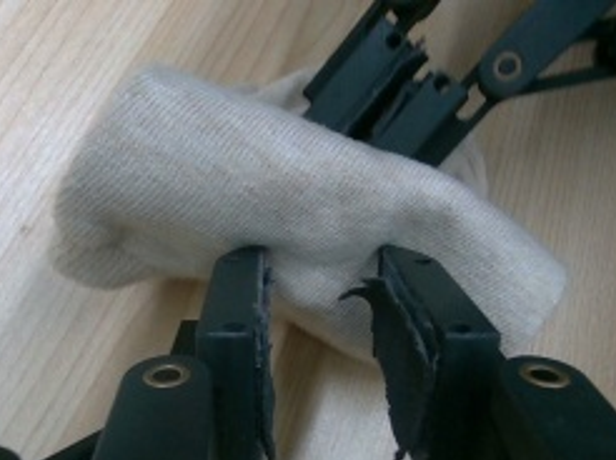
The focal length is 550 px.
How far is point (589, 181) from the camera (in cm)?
16.5
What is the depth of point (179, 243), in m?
0.09
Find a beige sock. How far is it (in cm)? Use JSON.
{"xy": [304, 218], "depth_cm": 9.0}
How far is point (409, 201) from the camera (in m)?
0.08
